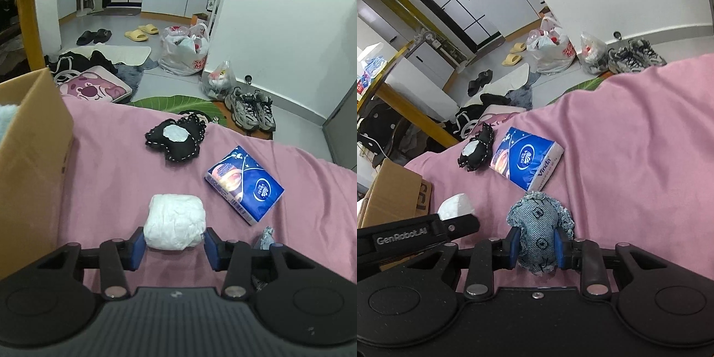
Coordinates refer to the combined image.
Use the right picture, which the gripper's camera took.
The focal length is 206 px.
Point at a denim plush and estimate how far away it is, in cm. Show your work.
Position in the image: (538, 228)
Opposite edges: (520, 265), (554, 198)
Size in the image = sqrt((554 - 520)^2 + (265 - 198)^2) = 75 px
Real size ≈ 5.1 cm
Distance from the camera = focal length * real size / size in the image = 206 * 5.1 / 75 = 14.0 cm
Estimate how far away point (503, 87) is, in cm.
137.9
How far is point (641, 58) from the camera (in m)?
0.704
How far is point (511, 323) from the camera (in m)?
0.044
